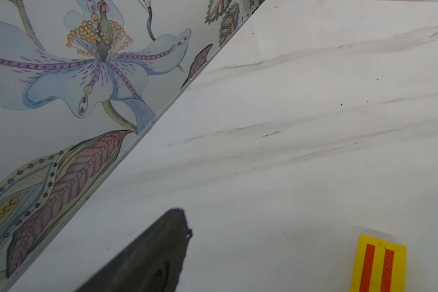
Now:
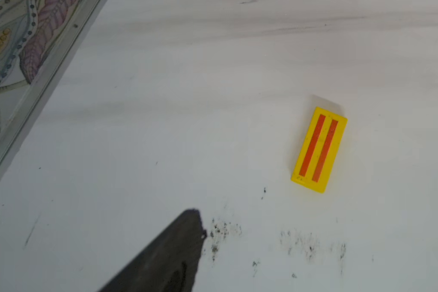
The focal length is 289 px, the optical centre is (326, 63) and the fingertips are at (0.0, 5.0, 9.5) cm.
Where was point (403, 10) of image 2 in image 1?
[437, 116]
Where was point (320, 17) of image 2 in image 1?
[349, 136]
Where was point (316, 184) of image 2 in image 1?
out of view
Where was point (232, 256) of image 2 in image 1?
out of view
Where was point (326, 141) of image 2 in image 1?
[382, 284]
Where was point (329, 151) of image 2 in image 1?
out of view
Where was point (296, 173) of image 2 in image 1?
out of view
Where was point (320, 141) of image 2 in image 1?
[373, 285]
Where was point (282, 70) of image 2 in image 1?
[311, 199]
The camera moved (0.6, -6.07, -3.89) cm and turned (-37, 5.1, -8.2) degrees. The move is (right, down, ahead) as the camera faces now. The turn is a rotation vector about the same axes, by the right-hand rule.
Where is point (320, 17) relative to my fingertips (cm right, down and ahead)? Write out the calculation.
Same point in image 1: (349, 136)
Lens distortion: small, but non-square pixels can throw off triangulation
Depth ≈ 27.4 cm
Right of the camera ≈ -0.6 cm
Down from the camera ≈ -4.1 cm
From the fingertips = (right, down, depth) - fingertips = (-0.6, -4.1, 27.4) - (0.0, 5.0, 9.5) = (-0.6, -9.1, 17.9) cm
Would the fingertips close on that exact spot? no
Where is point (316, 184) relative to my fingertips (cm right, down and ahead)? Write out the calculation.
Same point in image 1: out of view, so can't triangulate
Depth ≈ 22.5 cm
Right of the camera ≈ -0.8 cm
Down from the camera ≈ 8.9 cm
From the fingertips = (right, down, depth) - fingertips = (-0.8, 8.9, 22.5) - (0.0, 5.0, 9.5) = (-0.8, 3.9, 13.0) cm
Would the fingertips close on that exact spot? no
